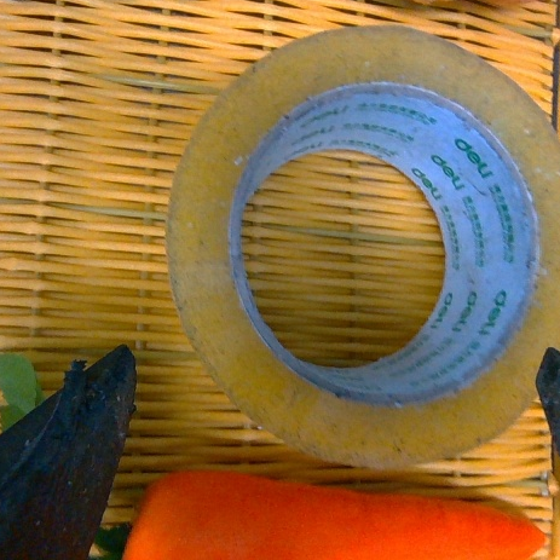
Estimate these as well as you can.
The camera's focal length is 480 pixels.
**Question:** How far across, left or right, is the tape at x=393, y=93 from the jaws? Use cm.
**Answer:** 1.8 centimeters right

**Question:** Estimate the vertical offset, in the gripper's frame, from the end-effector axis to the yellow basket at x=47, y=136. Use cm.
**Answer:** 2.9 centimeters up

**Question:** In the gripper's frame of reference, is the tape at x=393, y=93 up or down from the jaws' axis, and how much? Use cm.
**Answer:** 4.6 centimeters up

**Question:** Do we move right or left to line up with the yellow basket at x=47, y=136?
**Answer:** left

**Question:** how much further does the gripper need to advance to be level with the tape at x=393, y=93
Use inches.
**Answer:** ~2.1 inches

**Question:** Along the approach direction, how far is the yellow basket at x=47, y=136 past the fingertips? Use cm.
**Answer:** ~7.6 centimeters

